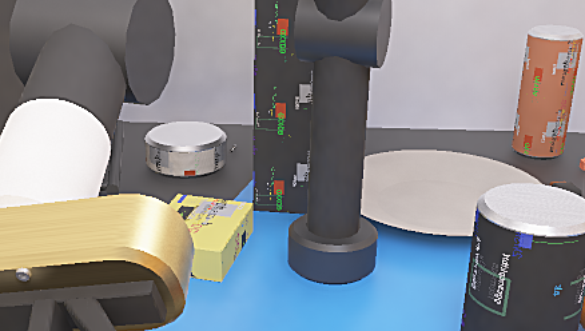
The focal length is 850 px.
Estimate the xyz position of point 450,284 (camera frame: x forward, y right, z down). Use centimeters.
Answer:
(67.7, 12.4, 9.4)

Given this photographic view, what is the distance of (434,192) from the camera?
32.77 inches

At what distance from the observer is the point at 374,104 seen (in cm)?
109.9

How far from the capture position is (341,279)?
665mm

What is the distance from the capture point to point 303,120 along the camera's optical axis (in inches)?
29.68

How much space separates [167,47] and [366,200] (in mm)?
421

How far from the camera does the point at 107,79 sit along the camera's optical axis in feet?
1.17

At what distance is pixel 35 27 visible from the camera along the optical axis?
0.38 meters

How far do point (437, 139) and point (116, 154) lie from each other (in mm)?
388

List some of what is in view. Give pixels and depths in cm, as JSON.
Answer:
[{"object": "plate", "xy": [432, 188], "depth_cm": 84.1}, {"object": "can", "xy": [528, 278], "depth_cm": 53.7}]

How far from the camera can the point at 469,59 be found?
1.08m

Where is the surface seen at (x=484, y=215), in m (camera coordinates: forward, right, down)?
(0.548, 0.120, 0.032)

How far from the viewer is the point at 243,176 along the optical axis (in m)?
0.87
